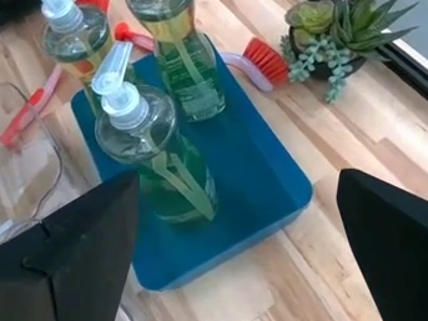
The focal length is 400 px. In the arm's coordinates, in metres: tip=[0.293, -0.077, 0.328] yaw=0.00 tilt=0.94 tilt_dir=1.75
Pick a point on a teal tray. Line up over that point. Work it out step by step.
Teal tray: at (281, 196)
Spot straight below the gripper: (297, 313)
Gap right in the picture: about -0.005 m
Gap up in the picture: about 0.117 m
Picture right, in the arm's axes = (cos(yaw), sin(yaw)) = (cos(0.00), sin(0.00)) = (1.000, 0.000)
Picture up, in the arm's axes = (-sin(yaw), cos(yaw)) = (0.000, 1.000)
Move = gap right * picture right + gap up * picture up = -0.005 * (1.000, 0.000) + 0.117 * (0.000, 1.000) = (-0.005, 0.117) m
New position = tip + move = (0.293, -0.077) + (-0.005, 0.117) = (0.288, 0.040) m
Length of the move = sqrt((-0.005)^2 + 0.117^2) = 0.117 m
Lined up already (within 0.02 m)? 0.117 >= 0.02, so no
